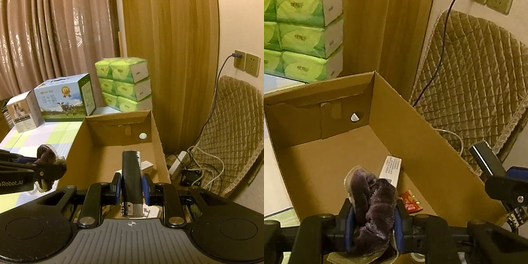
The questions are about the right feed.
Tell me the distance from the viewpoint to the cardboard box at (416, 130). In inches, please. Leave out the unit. 16.0
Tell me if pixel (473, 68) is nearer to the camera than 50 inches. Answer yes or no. Yes
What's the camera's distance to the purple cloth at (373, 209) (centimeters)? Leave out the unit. 13.5
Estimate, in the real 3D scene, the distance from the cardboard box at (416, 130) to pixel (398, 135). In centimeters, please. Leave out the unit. 6.2
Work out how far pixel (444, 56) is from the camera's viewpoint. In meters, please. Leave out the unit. 0.840
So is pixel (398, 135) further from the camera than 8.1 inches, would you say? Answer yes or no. Yes
